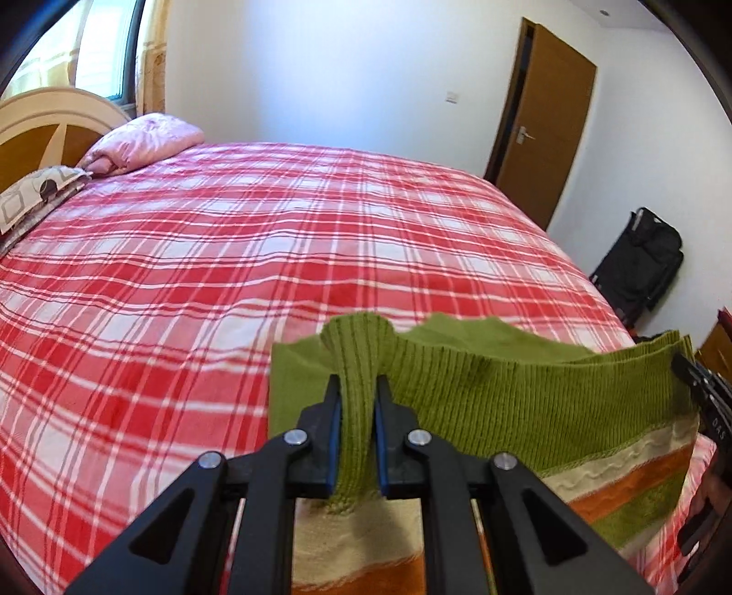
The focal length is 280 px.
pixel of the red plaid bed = x=228, y=274
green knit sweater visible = yes
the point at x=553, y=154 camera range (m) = 1.6
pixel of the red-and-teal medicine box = red-and-teal medicine box not found
